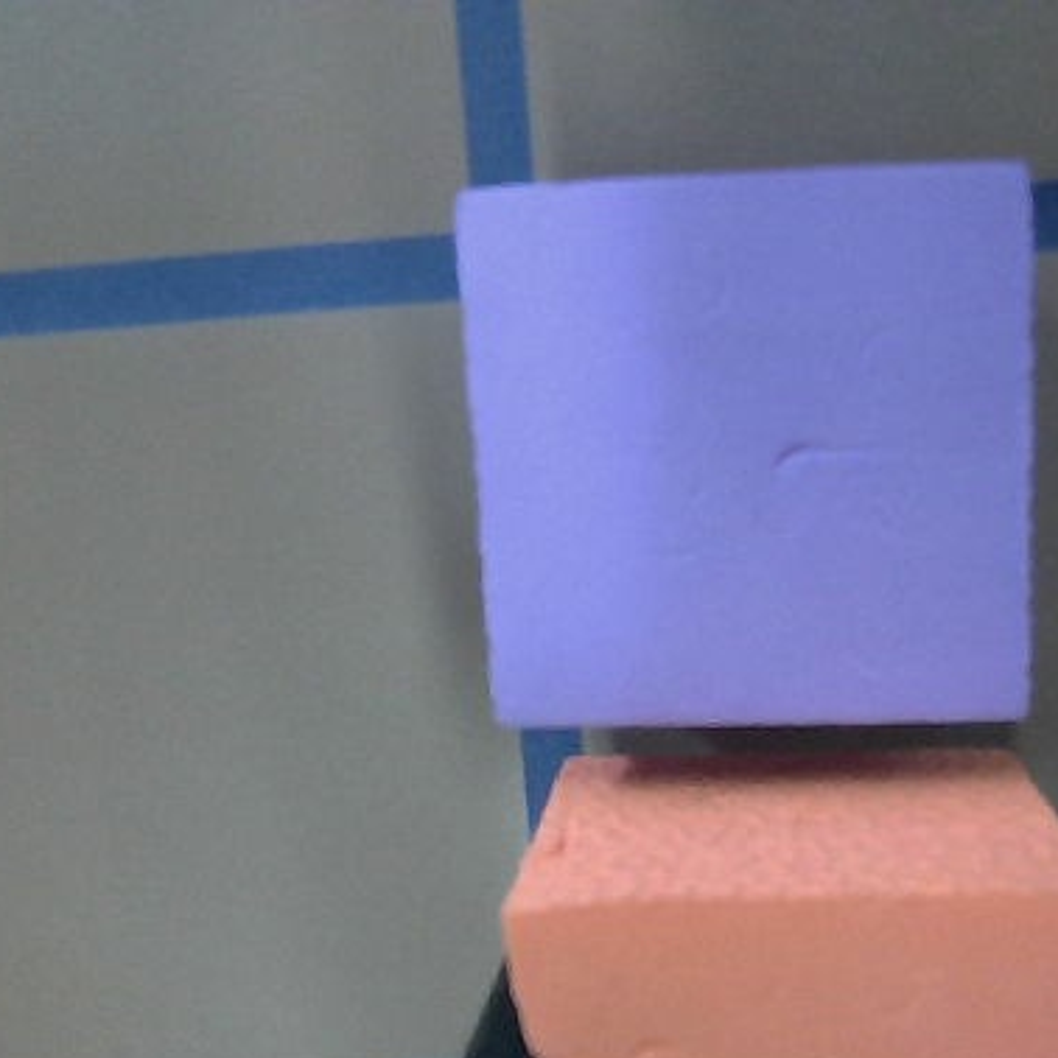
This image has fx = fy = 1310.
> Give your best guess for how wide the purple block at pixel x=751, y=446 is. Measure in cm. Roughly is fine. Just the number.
6
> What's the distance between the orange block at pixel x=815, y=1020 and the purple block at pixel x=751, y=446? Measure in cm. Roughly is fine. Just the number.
6
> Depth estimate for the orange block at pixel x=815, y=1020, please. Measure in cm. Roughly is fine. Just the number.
13
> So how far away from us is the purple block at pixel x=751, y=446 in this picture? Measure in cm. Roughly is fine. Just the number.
14
